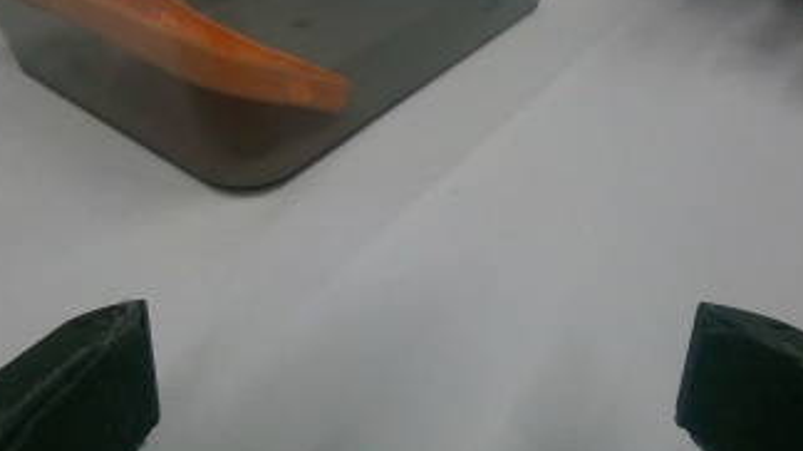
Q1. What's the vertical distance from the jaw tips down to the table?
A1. 1.3 inches.

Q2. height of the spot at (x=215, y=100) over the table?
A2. 1.4 inches.

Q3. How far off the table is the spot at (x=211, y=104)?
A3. 1.4 inches.

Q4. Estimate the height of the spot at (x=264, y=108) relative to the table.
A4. 1.2 inches.

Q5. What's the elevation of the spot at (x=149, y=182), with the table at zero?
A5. 0.0 inches.

